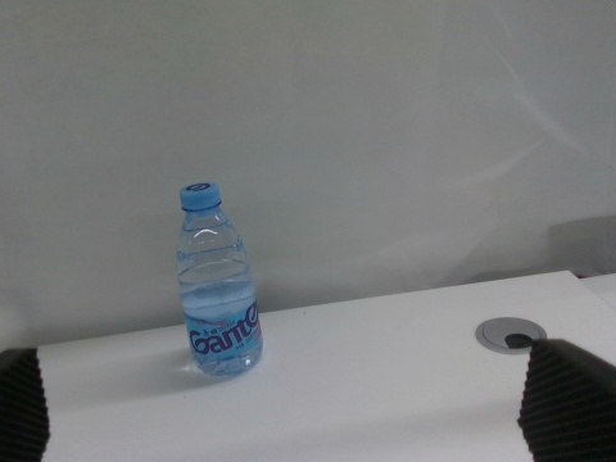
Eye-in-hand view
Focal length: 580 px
Operator: Which direction, right or left, would a robot push the bottle to get it to the round grey grommet?
Robot: right
Operator: Would the gripper's fingertips stop short of the bottle on a forward move of 74 cm? Write 1 for yes and 0 for no.
Robot: 0
